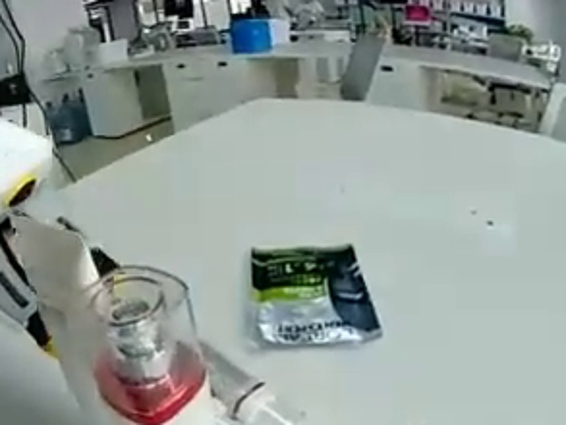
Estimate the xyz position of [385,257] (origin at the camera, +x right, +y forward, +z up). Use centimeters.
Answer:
(11.5, 44.2, -4.7)

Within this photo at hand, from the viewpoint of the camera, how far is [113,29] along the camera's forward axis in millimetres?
4781

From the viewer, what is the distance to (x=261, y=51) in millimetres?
2676

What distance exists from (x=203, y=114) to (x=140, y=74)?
105.8cm

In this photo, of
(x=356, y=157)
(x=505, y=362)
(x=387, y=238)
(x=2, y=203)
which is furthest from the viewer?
(x=356, y=157)

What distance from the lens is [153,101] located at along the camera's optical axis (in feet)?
11.843

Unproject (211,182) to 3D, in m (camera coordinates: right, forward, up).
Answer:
(-0.115, 0.652, 0.049)

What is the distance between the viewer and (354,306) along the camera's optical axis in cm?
36.8

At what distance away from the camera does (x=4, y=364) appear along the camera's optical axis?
296mm

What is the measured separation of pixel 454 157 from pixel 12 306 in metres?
0.733

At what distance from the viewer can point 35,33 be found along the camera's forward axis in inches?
133.31

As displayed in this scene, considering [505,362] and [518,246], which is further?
[518,246]

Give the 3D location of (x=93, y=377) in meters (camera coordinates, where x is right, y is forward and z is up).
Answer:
(-0.084, 0.160, -0.076)

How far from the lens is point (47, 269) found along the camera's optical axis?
0.485 ft

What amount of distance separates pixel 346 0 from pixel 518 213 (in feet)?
16.439

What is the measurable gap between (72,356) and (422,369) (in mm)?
260

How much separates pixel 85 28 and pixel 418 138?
368.7 cm

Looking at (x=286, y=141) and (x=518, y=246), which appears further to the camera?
(x=286, y=141)

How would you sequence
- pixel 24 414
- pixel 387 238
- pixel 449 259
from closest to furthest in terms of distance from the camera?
pixel 24 414 → pixel 449 259 → pixel 387 238

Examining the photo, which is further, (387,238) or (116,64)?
(116,64)

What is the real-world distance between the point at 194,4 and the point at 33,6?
7.387 ft

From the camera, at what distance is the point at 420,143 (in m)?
0.786

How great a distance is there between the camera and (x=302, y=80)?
296.6cm
